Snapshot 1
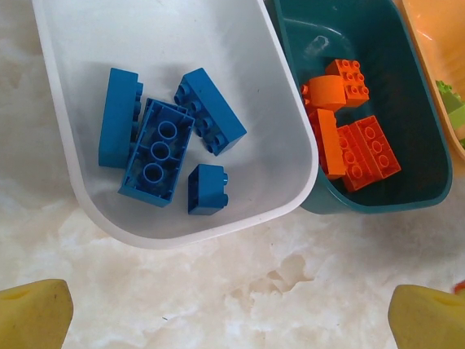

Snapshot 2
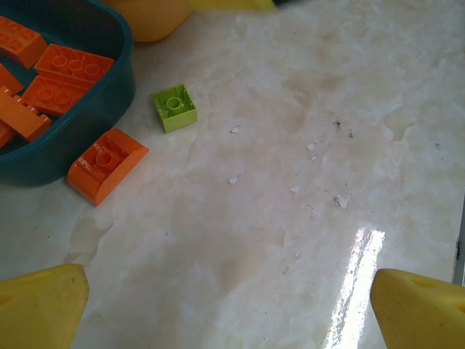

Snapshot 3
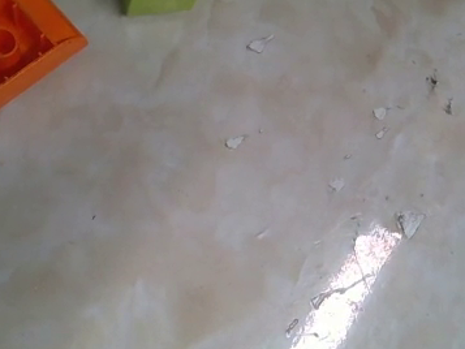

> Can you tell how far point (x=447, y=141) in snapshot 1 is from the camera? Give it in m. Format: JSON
{"value_m": 0.321}
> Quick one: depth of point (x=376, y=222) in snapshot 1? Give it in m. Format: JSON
{"value_m": 0.330}
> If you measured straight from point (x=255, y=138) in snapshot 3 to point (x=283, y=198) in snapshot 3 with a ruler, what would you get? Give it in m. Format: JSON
{"value_m": 0.031}
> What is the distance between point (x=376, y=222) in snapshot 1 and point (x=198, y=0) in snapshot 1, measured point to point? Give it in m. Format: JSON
{"value_m": 0.279}
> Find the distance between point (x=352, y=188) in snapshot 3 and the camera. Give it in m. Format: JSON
{"value_m": 0.252}
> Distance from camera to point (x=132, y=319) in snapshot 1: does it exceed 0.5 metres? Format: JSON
{"value": false}
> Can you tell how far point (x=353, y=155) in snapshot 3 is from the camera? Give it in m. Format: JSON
{"value_m": 0.256}
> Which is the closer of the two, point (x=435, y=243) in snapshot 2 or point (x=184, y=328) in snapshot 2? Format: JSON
{"value": "point (x=184, y=328) in snapshot 2"}
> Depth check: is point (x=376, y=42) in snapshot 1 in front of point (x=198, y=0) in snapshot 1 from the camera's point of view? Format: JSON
{"value": false}
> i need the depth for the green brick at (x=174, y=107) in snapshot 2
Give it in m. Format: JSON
{"value_m": 0.265}
